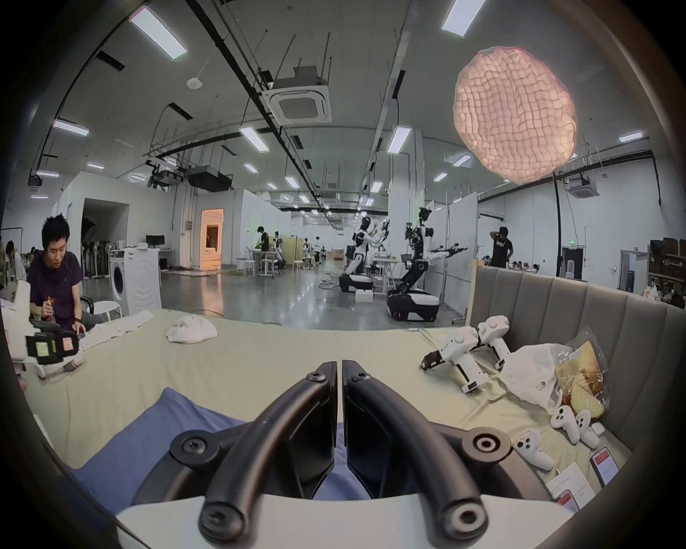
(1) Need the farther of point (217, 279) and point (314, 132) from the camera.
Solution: point (314, 132)
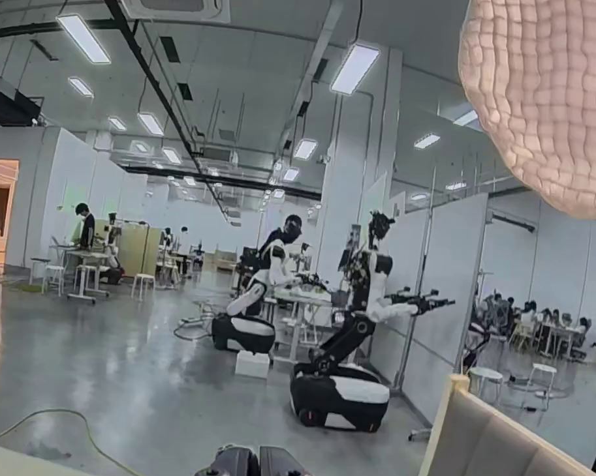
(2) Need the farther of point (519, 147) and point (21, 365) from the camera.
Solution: point (21, 365)
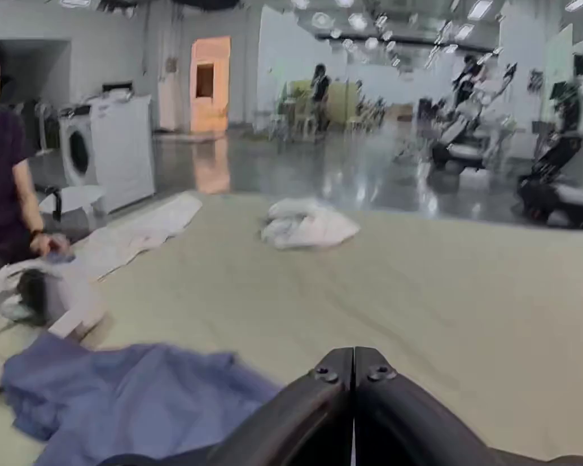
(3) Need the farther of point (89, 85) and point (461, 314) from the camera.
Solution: point (89, 85)
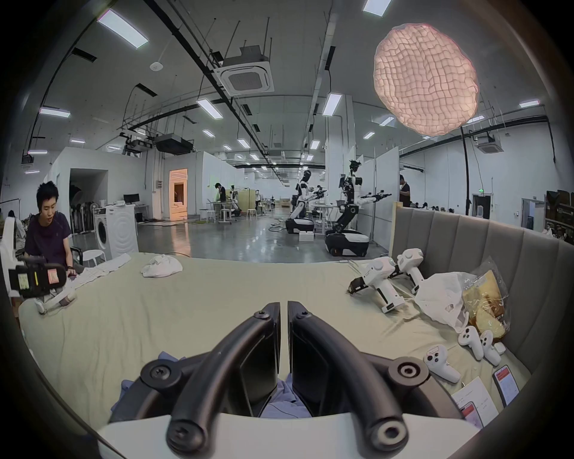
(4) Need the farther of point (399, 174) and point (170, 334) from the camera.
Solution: point (399, 174)
